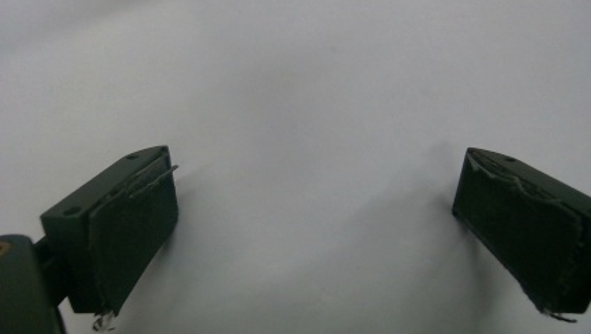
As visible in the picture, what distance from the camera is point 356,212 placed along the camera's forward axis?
0.334 feet

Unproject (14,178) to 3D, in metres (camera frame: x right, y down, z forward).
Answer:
(-0.088, 0.004, 0.095)

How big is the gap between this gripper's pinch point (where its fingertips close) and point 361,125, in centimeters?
2.6

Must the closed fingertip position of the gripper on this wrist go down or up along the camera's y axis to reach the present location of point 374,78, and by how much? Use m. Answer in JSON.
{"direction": "up", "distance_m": 0.042}

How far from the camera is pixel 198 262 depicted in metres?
0.10

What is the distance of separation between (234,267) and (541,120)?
0.13 m

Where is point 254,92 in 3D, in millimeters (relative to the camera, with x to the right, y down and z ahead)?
(-16, -29, 119)

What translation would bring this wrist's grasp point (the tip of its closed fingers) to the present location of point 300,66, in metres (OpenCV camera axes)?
(-0.008, -0.048, 0.010)

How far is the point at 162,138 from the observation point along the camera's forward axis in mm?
100

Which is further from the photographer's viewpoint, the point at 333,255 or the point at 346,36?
the point at 346,36

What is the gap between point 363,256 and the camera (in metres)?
0.10

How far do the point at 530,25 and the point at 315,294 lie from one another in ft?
0.48

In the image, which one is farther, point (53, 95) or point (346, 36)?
point (346, 36)

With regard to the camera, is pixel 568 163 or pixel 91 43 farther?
pixel 91 43

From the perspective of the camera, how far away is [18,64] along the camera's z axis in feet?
0.39

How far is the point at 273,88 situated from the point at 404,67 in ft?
0.18

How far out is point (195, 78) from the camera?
0.12 metres

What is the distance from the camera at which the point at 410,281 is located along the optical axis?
0.309ft

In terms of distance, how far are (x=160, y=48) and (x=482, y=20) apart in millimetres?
142

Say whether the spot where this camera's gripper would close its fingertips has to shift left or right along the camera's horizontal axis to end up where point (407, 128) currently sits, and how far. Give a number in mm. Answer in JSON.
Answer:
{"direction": "right", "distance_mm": 32}

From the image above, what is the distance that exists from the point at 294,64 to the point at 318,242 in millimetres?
71

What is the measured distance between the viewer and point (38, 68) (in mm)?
120

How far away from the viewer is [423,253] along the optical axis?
9.7 centimetres

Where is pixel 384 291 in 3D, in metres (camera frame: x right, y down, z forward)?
(0.028, 0.039, 0.093)

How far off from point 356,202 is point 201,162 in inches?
2.11
